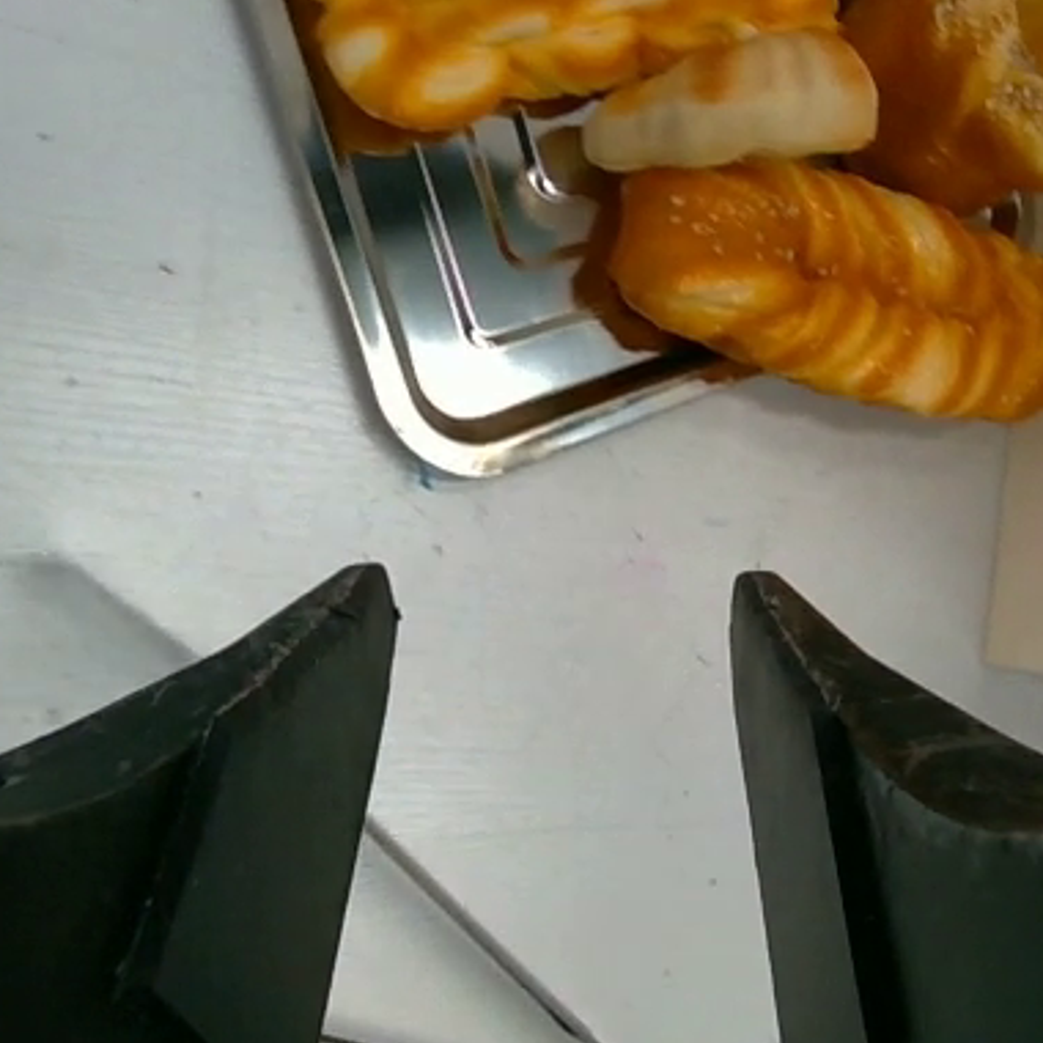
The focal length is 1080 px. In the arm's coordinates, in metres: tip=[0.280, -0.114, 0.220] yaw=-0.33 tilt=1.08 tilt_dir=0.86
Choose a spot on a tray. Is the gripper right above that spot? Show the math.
Tray: pixel (503, 352)
Spot straight below the gripper: (189, 570)
Gap right in the image ≈ 0.100 m
Gap up in the image ≈ 0.075 m
Image right, in the arm's axes = (cos(yaw), sin(yaw)) = (cos(-0.33), sin(-0.33)) = (0.946, -0.324)
Image up, in the arm's axes = (-sin(yaw), cos(yaw)) = (0.324, 0.946)
Move = gap right × image right + gap up × image up = 0.100 × (0.946, -0.324) + 0.075 × (0.324, 0.946) = (0.119, 0.039) m
Goal = tip + move = (0.280, -0.114) + (0.119, 0.039) = (0.399, -0.075) m
Distance to move = √(0.119² + 0.039²) = 0.125 m
Lined up (within 0.02 m)? 0.125 ≥ 0.02, so no
